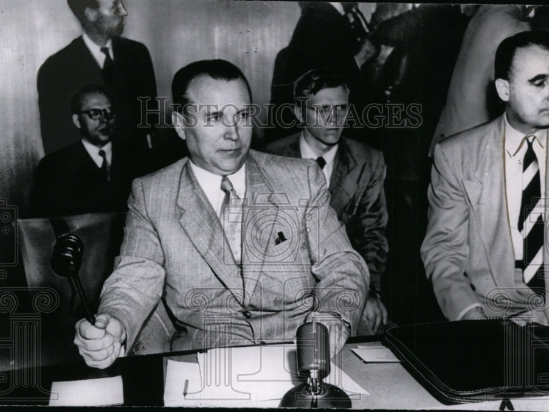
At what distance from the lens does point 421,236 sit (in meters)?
2.55

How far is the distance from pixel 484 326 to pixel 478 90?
0.97 metres

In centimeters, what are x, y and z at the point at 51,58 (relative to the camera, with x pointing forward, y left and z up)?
(249, 91, 60)

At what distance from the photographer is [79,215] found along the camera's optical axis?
98.5 inches

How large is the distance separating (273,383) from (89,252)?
3.00 ft

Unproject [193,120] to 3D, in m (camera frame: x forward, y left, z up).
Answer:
(2.48, 0.33, 0.34)

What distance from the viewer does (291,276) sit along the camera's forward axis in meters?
2.51

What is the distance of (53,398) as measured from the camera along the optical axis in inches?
99.0

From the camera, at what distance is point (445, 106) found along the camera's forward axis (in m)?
2.53

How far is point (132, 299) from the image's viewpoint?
247 cm

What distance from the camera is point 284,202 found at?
2.52m

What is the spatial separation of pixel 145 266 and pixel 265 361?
2.03 ft

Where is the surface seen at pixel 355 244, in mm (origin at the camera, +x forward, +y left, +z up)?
(2536, -334, -158)

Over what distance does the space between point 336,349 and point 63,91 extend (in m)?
1.51

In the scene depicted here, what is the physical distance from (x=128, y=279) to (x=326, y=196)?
0.87 meters

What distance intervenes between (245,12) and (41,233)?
4.04 ft

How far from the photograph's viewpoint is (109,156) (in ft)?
8.24

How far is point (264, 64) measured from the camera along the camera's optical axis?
8.17ft
